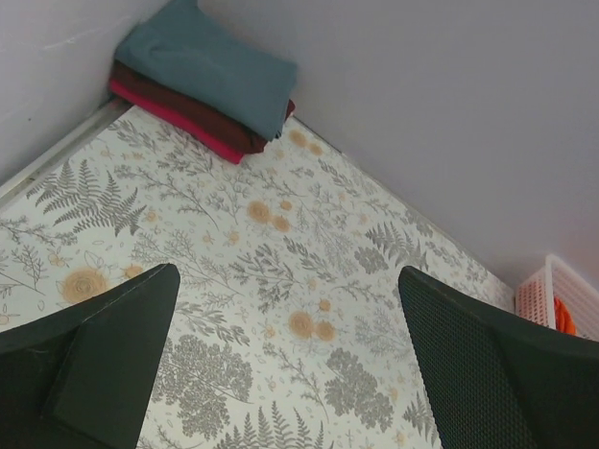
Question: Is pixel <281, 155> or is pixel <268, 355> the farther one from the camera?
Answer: pixel <281, 155>

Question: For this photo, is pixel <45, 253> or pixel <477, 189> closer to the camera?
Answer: pixel <45, 253>

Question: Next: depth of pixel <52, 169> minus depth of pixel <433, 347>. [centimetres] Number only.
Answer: 34.4

